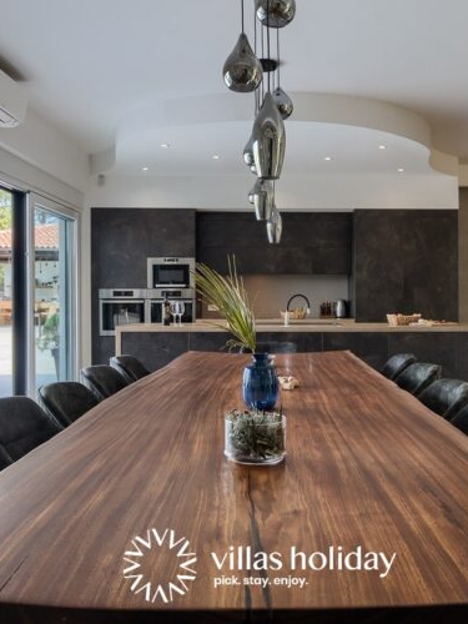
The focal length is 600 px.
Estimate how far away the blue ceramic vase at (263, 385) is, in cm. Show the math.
Edge pixels: (260, 353), (260, 411)
Real size: about 19.2 cm
Size in the image = 411 - 353 = 58 px
Depth = focal length * real size / size in the image = 600 * 19.2 / 58 = 198.6 cm
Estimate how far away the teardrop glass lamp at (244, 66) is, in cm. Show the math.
Edge pixels: (242, 32), (242, 93)
Real size: about 20.8 cm
Size in the image = 93 - 32 = 61 px
Depth = focal length * real size / size in the image = 600 * 20.8 / 61 = 204.6 cm
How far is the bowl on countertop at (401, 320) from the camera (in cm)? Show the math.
Edge pixels: (386, 319), (421, 318)
Real size: about 34.2 cm
Size in the image = sqrt((421 - 386)^2 + (319 - 318)^2) = 35 px
Depth = focal length * real size / size in the image = 600 * 34.2 / 35 = 586.3 cm
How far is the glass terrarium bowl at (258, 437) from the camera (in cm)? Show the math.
Edge pixels: (223, 436), (286, 436)
Real size: about 14.2 cm
Size in the image = 286 - 223 = 63 px
Depth = focal length * real size / size in the image = 600 * 14.2 / 63 = 135.2 cm
